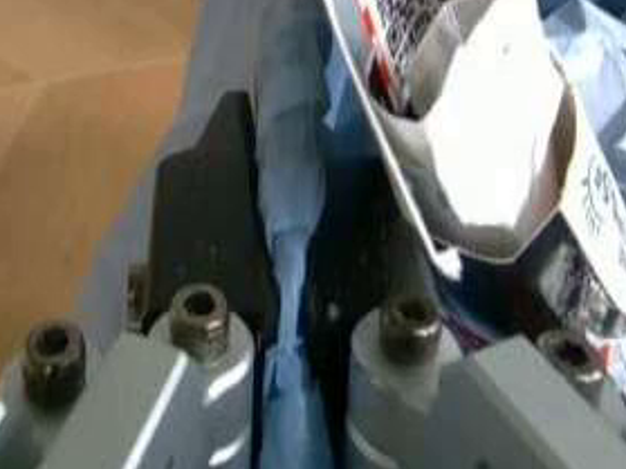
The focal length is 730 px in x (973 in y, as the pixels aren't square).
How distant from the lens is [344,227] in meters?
0.111

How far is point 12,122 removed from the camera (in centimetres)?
46.6

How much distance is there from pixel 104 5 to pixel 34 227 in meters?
0.155

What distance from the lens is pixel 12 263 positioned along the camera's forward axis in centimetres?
43.5

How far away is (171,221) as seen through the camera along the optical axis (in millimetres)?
106

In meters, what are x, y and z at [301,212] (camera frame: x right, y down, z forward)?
(-0.002, -0.003, 0.107)

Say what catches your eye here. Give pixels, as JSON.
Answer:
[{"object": "white barcode wrapper", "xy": [443, 75]}]

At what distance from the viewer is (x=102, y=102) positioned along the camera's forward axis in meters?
0.502

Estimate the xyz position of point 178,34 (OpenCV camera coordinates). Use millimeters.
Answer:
(-105, -118, 552)

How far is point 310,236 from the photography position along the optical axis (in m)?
0.108

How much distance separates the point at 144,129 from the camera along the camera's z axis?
510 mm

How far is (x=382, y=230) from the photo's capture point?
0.365 feet
